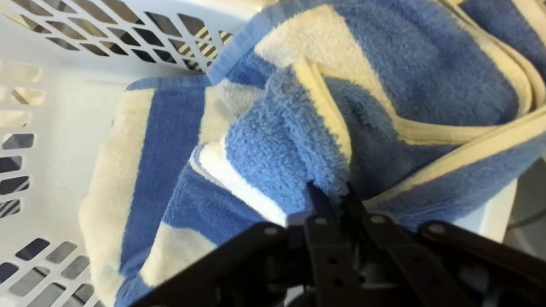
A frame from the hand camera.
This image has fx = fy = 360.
### i need the depth for the spot at pixel (498, 305)
No need to be exact.
103 mm

### i need the depth for the spot at pixel (530, 231)
No need to be exact.
482 mm

### i need the depth for the spot at pixel (29, 45)
No need to be exact.
421 mm

